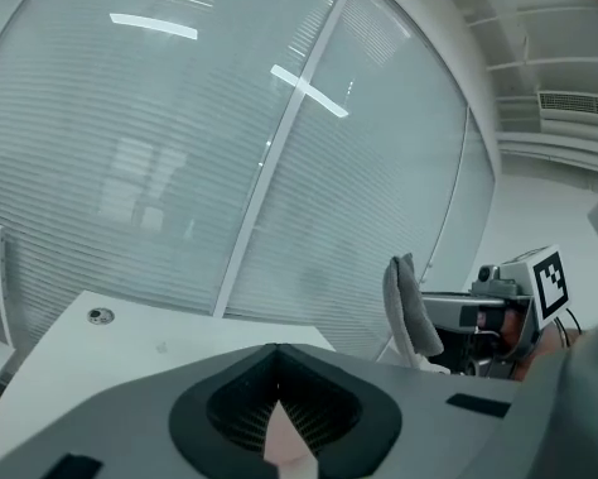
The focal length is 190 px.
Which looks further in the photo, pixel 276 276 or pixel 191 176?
pixel 276 276

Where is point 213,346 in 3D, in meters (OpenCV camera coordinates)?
(-0.203, 0.262, 0.393)

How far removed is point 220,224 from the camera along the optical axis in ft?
1.60

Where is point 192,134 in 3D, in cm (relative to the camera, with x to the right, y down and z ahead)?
(-25.6, -26.7, 39.9)

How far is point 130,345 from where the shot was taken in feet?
0.88

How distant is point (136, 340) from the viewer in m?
0.29

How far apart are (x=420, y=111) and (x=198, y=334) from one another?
1.24m

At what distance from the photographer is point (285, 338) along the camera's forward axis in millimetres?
560

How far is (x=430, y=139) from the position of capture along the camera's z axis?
0.83m

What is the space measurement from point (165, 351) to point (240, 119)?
23.27 inches

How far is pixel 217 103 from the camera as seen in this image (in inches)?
16.00

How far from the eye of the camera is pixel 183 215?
0.44 m

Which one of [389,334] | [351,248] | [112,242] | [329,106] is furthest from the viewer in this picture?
[389,334]

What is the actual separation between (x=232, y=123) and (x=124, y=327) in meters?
0.57

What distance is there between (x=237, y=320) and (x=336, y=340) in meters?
0.52

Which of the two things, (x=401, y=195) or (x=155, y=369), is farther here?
(x=401, y=195)

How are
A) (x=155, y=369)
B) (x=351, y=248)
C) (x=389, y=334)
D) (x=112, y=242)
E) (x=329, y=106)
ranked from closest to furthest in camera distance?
(x=155, y=369), (x=112, y=242), (x=329, y=106), (x=351, y=248), (x=389, y=334)

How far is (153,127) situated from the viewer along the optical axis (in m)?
0.35

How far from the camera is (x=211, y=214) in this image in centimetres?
47.1

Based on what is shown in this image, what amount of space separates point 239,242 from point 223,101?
378 millimetres

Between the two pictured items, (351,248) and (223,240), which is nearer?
(223,240)

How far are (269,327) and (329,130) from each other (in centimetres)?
66.4

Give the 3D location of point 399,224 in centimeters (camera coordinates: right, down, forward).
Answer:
(45.4, -7.2, 83.1)
